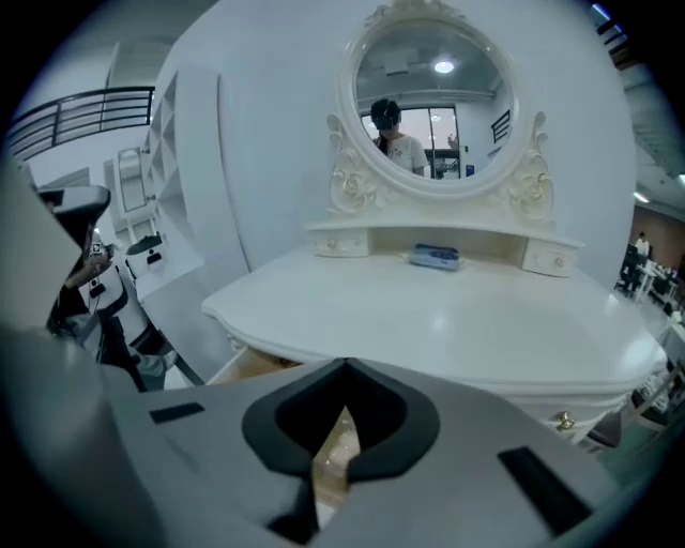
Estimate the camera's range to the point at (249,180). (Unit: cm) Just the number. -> 63.6
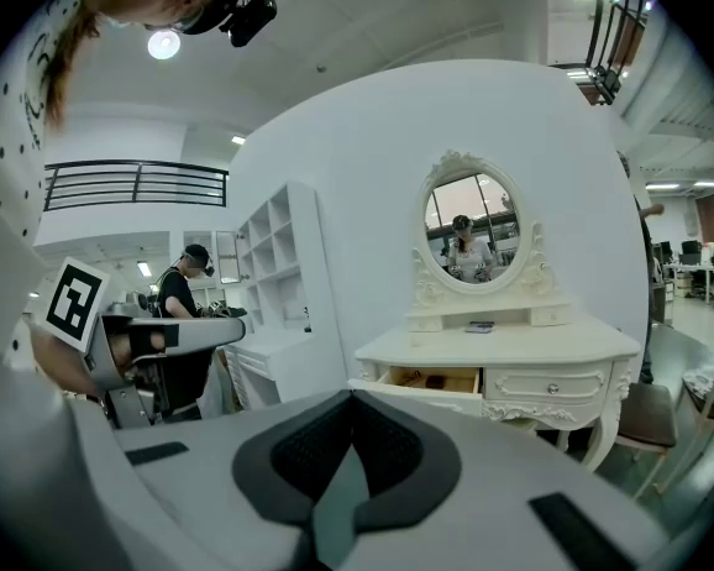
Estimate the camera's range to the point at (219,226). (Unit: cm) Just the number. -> 270.6
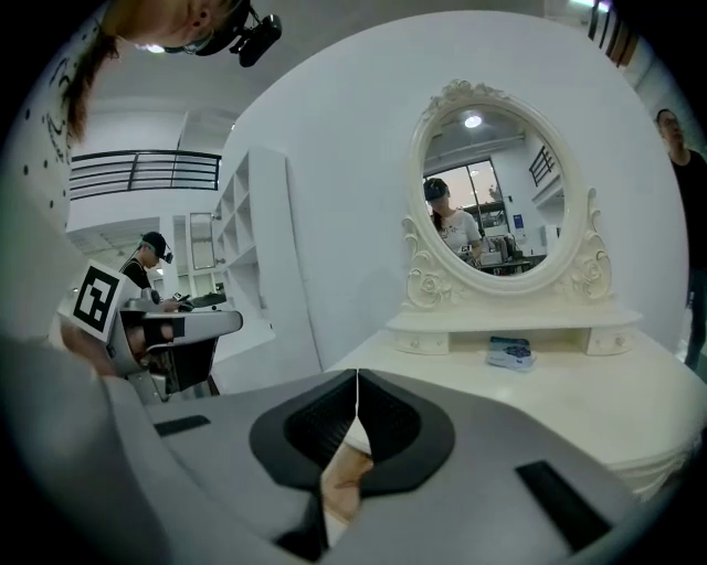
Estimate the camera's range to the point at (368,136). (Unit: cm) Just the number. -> 56.8
